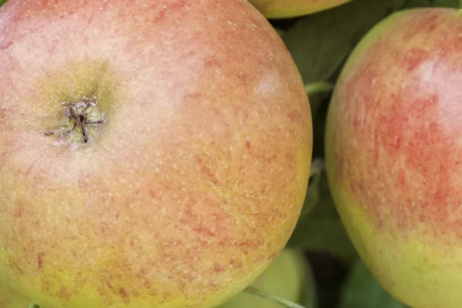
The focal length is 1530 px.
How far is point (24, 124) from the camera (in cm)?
29.1
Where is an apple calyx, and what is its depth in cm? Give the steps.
Location: (78, 119)
Edge pixels: (61, 139), (96, 93)
Span in pixels = sqrt((96 - 61)^2 + (139 - 93)^2) = 58 px
Real span ≈ 1.1 cm
Distance = focal length * real span / span in pixels = 1530 * 1.1 / 58 = 29.0 cm
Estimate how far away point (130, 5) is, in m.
0.301
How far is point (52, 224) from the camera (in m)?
0.286
